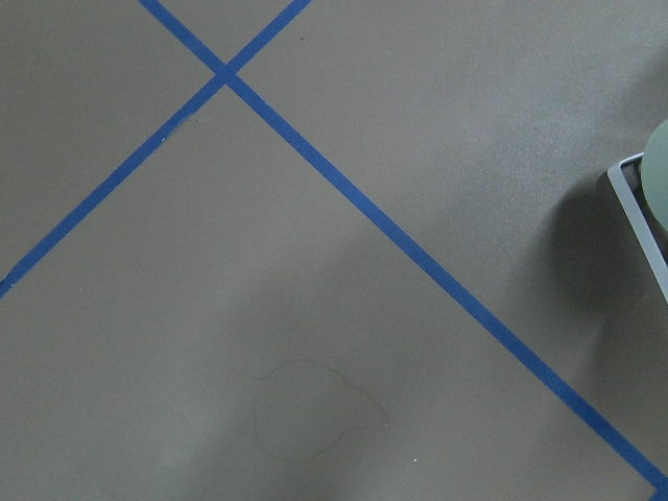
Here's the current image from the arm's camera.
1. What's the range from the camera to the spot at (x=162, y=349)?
~12.6 inches
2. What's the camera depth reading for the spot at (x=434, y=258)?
~12.5 inches
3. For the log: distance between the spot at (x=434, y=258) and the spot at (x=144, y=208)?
~7.9 inches
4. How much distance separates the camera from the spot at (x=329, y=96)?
~13.2 inches
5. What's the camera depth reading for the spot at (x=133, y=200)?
~13.1 inches
